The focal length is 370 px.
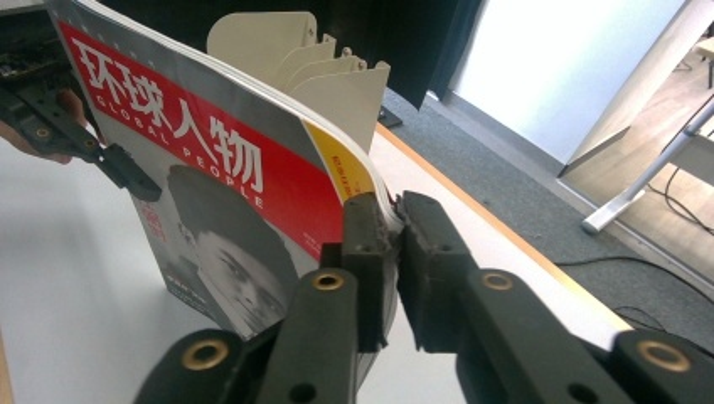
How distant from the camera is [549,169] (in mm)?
1776

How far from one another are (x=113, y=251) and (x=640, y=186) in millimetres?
1983

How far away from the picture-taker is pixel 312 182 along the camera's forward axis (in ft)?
0.425

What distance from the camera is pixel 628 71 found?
140.8cm

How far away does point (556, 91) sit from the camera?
1.619 meters

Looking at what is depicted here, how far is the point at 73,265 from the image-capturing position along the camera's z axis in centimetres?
36.0

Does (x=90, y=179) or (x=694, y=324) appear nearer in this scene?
(x=90, y=179)

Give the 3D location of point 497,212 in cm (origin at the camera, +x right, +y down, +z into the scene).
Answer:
(59.2, 4.8, 153.3)

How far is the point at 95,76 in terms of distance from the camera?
0.190m

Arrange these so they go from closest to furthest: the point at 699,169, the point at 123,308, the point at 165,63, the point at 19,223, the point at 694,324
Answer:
the point at 165,63
the point at 123,308
the point at 19,223
the point at 694,324
the point at 699,169

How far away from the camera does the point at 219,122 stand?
145 millimetres

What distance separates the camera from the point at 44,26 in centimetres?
21.9

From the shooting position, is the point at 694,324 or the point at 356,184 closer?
the point at 356,184

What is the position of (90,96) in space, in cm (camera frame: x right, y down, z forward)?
(-15.3, -6.0, 20.9)

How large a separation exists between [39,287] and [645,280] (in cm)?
178.6

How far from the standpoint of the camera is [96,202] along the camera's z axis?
41.8 centimetres

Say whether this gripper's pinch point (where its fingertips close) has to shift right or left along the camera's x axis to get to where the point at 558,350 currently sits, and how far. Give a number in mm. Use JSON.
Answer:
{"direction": "right", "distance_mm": 20}

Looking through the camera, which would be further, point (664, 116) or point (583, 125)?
point (664, 116)

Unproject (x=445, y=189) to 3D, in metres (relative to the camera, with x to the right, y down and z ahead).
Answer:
(0.131, -0.018, 0.540)

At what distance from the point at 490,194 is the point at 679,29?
0.943 metres

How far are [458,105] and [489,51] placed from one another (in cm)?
31.7

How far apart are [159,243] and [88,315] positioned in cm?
11.8

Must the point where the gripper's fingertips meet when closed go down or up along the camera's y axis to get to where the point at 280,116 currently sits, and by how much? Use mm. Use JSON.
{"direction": "up", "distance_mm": 33}

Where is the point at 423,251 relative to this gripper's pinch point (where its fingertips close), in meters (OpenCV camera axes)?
(0.006, 0.004, -0.034)

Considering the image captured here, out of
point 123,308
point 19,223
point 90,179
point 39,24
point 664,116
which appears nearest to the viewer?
point 39,24

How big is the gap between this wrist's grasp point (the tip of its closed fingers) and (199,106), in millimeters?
92

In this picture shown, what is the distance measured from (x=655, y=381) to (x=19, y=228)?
513 mm
